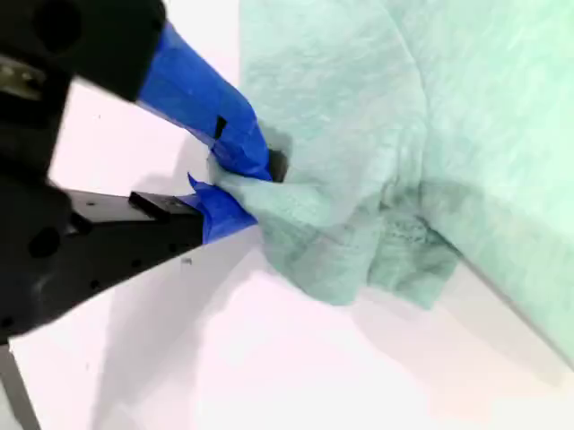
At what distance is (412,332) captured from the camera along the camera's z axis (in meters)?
0.102

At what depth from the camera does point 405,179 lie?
0.346 ft

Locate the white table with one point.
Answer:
[296,358]

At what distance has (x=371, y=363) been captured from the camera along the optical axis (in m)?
0.107

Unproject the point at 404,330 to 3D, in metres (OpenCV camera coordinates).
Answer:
(0.026, 0.036, 0.103)

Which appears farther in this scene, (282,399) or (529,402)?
(282,399)

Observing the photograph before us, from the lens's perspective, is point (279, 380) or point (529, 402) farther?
point (279, 380)

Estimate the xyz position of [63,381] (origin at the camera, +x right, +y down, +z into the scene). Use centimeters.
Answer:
(-11.7, 9.2, 19.0)

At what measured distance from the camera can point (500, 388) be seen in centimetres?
9.0

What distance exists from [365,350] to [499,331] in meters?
0.035

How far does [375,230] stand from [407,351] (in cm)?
3.6

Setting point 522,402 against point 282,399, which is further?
point 282,399

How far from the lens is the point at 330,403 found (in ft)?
0.368

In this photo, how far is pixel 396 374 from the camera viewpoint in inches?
4.06

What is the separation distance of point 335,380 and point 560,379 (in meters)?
0.055

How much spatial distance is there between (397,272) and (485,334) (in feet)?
0.082

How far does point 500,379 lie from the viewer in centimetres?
9.0

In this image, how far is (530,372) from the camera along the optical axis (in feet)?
0.287
